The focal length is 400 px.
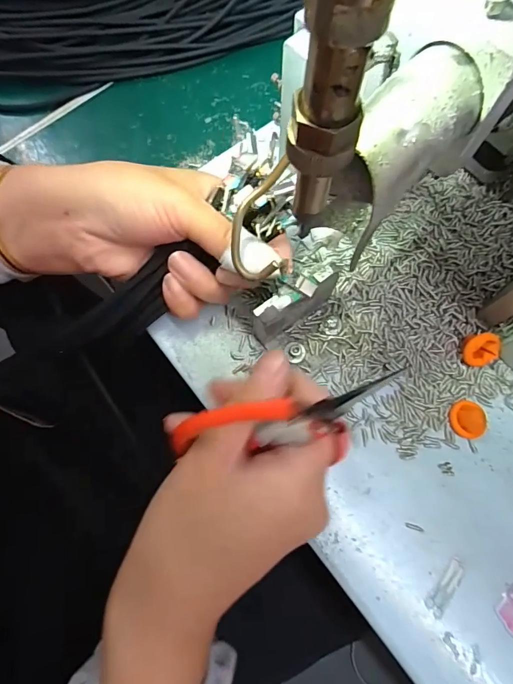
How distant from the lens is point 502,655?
0.19 metres

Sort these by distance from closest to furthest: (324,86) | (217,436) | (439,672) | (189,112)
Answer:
1. (324,86)
2. (217,436)
3. (439,672)
4. (189,112)

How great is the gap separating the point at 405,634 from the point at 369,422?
0.10 meters

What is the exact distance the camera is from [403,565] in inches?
7.92

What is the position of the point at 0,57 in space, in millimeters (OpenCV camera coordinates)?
(-193, -214, 301)

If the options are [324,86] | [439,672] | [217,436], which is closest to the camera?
[324,86]

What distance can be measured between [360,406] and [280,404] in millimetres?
99

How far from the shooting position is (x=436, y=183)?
0.859 feet

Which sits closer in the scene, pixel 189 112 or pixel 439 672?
pixel 439 672

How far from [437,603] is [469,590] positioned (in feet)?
0.06

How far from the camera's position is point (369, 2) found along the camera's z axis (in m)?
0.07

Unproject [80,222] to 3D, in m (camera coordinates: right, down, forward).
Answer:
(-0.083, -0.056, 0.188)

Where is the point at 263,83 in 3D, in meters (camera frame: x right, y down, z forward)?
(0.005, -0.199, 0.308)

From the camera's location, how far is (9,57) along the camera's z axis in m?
0.30

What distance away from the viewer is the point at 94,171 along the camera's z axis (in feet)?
0.62

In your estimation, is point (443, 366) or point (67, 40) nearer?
point (443, 366)

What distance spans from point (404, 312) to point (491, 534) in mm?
125

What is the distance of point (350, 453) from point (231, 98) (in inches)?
10.67

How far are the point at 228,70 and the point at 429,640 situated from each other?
0.39m

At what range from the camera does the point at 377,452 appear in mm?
217

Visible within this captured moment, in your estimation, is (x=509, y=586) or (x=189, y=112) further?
(x=189, y=112)

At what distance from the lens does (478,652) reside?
0.625 ft

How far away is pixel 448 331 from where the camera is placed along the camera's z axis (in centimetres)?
23.4
